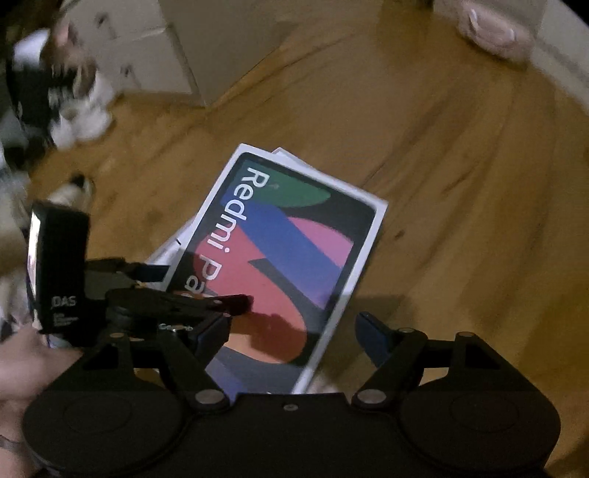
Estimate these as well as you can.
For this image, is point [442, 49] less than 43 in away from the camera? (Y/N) Y
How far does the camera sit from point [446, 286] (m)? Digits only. 0.312
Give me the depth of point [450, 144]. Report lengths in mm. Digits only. 398
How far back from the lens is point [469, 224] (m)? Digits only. 0.340
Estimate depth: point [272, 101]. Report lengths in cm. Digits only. 47.5
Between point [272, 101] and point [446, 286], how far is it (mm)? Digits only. 445
